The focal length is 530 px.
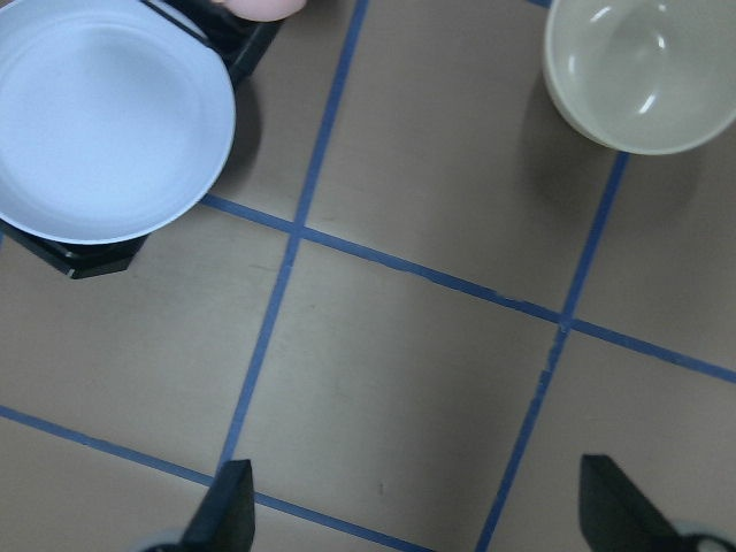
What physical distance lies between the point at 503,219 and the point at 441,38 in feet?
0.512

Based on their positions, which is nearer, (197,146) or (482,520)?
(197,146)

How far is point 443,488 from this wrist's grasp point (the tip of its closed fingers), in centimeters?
34.3

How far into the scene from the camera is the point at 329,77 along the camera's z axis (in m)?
0.437

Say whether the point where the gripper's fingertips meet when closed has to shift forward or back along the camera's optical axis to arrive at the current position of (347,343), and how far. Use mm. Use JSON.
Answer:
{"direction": "forward", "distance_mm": 300}

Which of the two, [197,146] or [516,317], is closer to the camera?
[197,146]

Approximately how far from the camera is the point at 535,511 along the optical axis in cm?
47.4

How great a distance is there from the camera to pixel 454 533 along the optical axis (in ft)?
1.566

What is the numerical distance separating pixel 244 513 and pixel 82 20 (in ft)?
1.401

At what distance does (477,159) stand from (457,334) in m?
0.149

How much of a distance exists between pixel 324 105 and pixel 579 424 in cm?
35.0

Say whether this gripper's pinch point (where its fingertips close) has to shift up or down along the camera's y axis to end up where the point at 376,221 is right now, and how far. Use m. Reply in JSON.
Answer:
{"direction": "up", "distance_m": 0.104}

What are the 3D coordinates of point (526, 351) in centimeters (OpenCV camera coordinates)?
(13.2, 6.6, 45.9)

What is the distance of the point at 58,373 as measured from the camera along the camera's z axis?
0.465m

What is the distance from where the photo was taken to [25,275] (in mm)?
456

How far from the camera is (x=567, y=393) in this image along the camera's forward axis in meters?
0.463

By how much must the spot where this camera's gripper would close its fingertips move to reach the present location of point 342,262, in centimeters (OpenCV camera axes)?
(-3.8, -6.9, 29.3)

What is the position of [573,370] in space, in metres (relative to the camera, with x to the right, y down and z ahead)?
(0.173, 0.083, 0.460)

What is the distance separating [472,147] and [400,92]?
7.4 centimetres

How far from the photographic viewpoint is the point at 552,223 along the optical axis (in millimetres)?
448

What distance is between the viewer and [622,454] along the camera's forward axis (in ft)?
1.534

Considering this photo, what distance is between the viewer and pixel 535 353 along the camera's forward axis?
0.459m

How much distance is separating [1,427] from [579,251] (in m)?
0.528

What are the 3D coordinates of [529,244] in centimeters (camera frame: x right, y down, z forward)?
(13.2, -2.6, 45.0)
